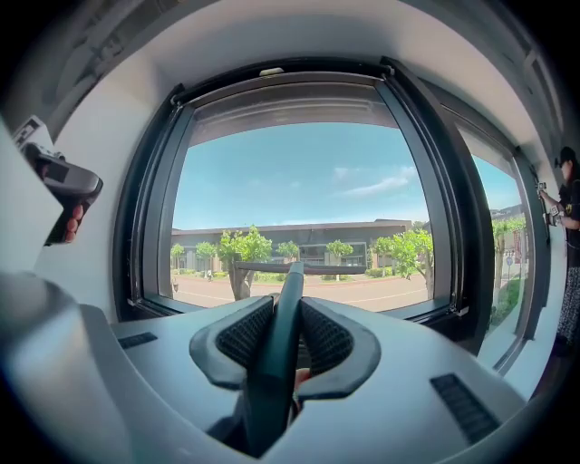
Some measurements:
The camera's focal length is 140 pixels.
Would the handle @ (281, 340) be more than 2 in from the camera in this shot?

yes

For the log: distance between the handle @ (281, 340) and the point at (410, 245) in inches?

I'd say 14.8 in.

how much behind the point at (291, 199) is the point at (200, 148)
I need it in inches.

Approximately 2.8 in.

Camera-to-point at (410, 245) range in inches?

10.9 in or so.

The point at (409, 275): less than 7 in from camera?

no

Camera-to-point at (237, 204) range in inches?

15.0 in.

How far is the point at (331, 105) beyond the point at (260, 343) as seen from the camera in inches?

Something like 11.6 in.

